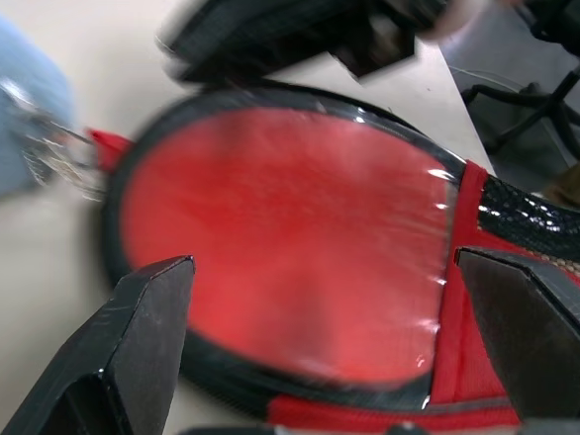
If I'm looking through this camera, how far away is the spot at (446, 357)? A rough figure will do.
15 cm

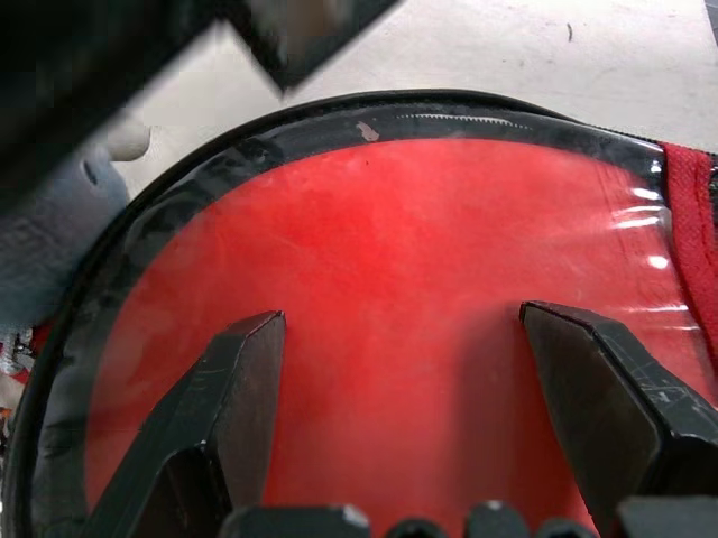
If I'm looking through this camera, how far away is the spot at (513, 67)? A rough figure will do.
17 cm

